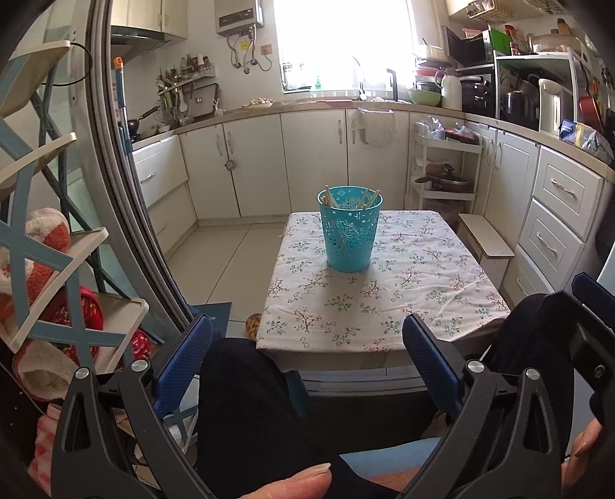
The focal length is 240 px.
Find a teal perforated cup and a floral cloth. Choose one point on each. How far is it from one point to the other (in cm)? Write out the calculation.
Teal perforated cup: at (349, 229), depth ≈ 44.6 cm
Floral cloth: at (384, 307), depth ≈ 41.8 cm
Difference in the image plane ≈ 16.0 cm
Depth difference = 44.6 - 41.8 = 2.8 cm
Distance = √(difference in the image plane² + depth difference²) = √(16.0² + 2.8²) = 16.2 cm
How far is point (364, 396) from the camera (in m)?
0.638
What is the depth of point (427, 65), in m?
1.050
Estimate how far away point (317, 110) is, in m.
1.151
